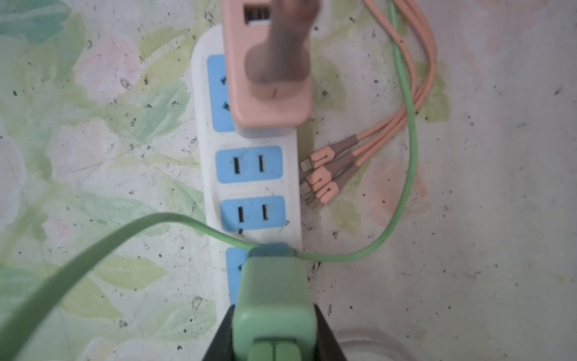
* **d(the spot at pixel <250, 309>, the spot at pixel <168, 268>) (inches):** 4.2
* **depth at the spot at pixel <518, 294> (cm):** 17.8
